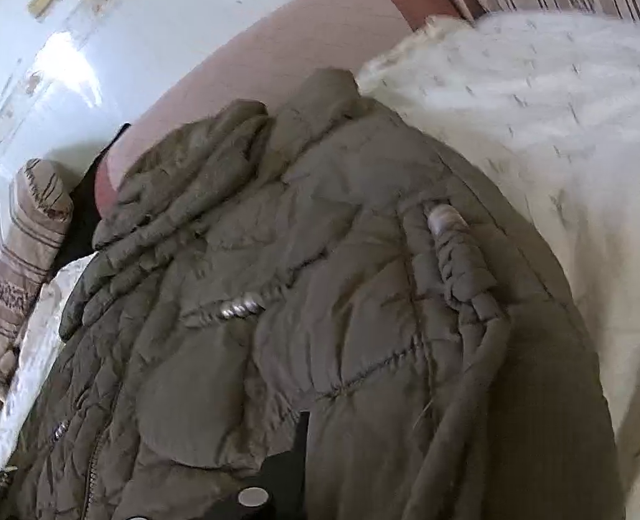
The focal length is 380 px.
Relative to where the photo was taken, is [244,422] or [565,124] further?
[565,124]

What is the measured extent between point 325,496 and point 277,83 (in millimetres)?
663

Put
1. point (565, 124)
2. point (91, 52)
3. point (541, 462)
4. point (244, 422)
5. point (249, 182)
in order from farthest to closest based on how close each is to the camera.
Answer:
point (91, 52) → point (249, 182) → point (565, 124) → point (244, 422) → point (541, 462)

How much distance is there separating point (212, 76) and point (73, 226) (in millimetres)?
504

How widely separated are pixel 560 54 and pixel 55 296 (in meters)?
1.051

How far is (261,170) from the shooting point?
1.119 feet

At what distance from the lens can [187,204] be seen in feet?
1.181

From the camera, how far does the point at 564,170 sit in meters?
0.163

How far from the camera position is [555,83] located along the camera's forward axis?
0.243 meters

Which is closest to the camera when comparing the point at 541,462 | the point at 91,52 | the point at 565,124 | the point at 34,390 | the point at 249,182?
the point at 541,462

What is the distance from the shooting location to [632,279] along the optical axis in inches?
3.98

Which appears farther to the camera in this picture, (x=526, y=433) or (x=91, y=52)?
(x=91, y=52)

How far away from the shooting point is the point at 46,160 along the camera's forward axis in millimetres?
853

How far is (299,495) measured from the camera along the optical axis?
0.243 ft

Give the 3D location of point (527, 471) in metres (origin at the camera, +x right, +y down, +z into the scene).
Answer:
(0.043, 0.042, 0.061)

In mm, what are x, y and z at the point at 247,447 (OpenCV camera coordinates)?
(-33, 81, 151)

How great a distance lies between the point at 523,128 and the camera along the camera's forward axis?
0.217 m

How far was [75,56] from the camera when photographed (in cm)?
78.2

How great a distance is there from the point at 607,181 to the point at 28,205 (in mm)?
1001

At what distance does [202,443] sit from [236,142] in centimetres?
28.5

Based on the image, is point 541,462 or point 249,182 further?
point 249,182

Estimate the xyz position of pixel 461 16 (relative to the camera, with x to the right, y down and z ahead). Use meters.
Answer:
(0.244, -0.468, 0.576)

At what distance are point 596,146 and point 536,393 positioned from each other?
163 mm
